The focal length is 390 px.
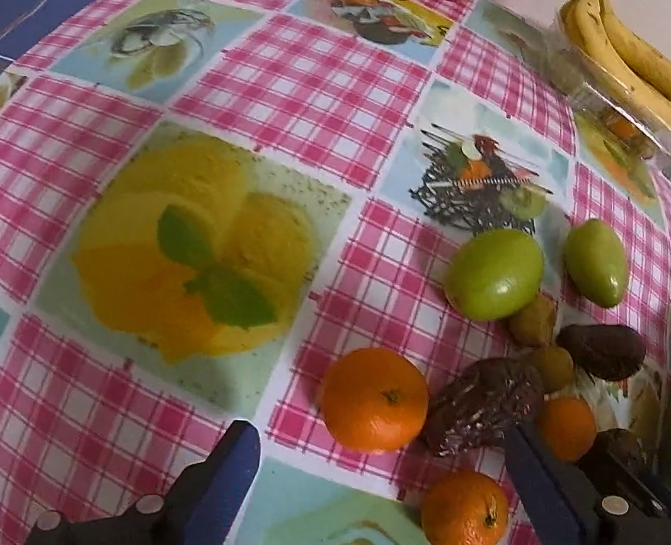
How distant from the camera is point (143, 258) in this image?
0.155m

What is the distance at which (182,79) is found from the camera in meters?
0.201

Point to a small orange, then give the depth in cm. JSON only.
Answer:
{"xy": [465, 513], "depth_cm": 11.4}

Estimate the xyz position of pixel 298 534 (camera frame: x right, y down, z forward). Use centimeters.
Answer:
(-1.7, 9.9, 12.3)

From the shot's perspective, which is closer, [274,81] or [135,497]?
[135,497]

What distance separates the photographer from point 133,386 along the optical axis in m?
0.133

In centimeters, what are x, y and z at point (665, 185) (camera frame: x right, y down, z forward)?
(35.2, -11.0, 30.1)

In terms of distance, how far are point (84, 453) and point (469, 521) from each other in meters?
0.150

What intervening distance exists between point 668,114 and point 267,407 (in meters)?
0.417

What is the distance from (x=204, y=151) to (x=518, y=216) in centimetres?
18.1

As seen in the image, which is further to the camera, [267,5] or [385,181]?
[267,5]

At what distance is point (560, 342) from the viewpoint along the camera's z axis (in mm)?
179

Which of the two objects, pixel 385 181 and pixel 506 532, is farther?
pixel 385 181

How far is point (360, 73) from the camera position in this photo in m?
0.230

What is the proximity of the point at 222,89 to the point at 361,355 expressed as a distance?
173 mm

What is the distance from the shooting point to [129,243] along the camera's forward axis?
6.15 inches

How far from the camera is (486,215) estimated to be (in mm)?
208

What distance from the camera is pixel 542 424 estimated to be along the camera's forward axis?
139 millimetres
